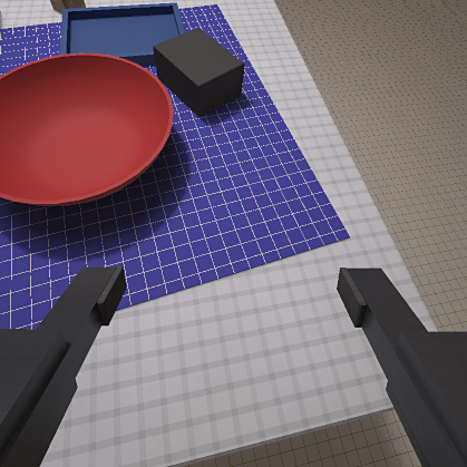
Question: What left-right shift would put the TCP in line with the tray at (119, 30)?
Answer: 5.4 inches to the left

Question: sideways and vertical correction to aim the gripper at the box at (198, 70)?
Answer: 1.2 inches to the left; 2.5 inches up

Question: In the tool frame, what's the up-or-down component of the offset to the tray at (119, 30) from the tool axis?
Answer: 4.2 inches up

